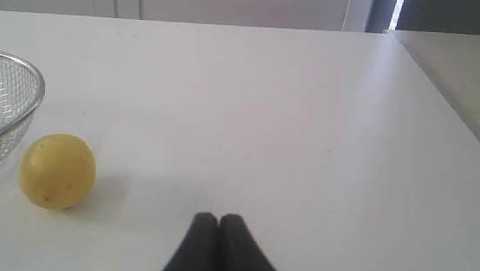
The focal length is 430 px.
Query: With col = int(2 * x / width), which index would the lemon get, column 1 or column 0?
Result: column 0
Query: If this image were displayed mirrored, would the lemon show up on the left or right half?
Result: right
